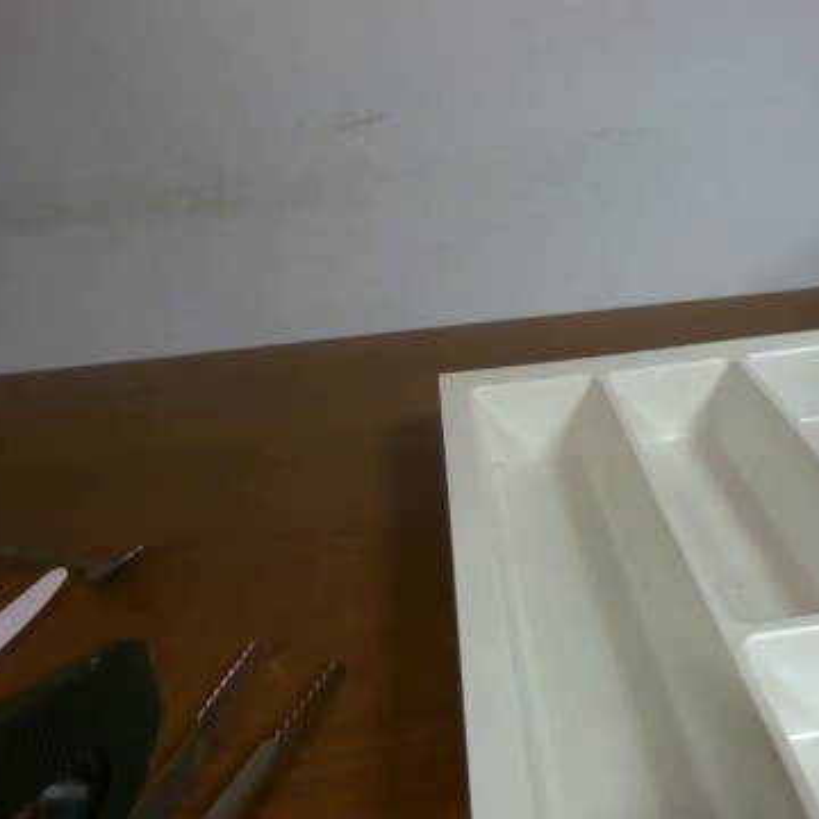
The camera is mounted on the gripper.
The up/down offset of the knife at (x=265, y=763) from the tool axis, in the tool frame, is 16.8 cm down.
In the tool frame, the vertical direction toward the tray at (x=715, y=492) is down.
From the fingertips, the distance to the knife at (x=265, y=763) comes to 22.6 cm.
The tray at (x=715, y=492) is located 32.8 cm from the end effector's fingertips.
